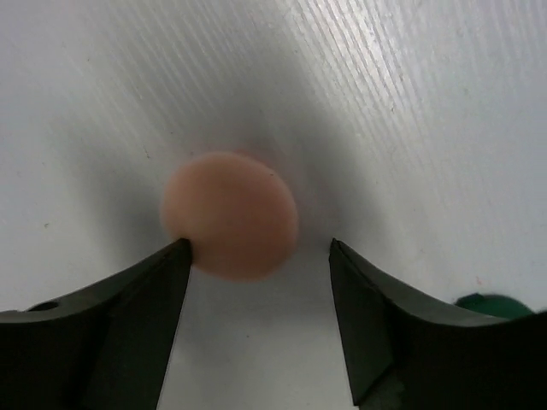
Estimate the camera's range to point (x=274, y=386).
18.7 centimetres
Quick one: depth of point (x=12, y=131)?
13.6 centimetres
Report the depth value at point (x=255, y=161).
13.7 centimetres
Along the viewing direction, how far away is point (x=412, y=209)?
14.2 centimetres
For point (x=157, y=295) and point (x=496, y=96), which is farther from the camera?
Point (x=496, y=96)
